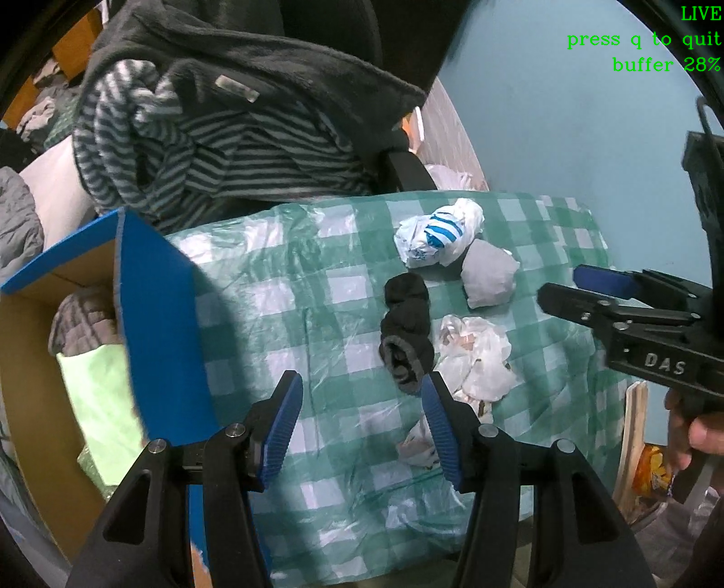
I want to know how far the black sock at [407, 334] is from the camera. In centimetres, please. 19.4 cm.
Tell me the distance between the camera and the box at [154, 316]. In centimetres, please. 13.9 cm.
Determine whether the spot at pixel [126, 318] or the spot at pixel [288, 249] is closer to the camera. The spot at pixel [126, 318].
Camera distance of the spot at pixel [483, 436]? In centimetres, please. 7.2 cm.
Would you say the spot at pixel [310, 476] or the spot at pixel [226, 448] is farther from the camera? The spot at pixel [310, 476].
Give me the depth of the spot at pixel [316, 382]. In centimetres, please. 22.1 cm.
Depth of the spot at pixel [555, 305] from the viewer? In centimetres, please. 13.2 cm.
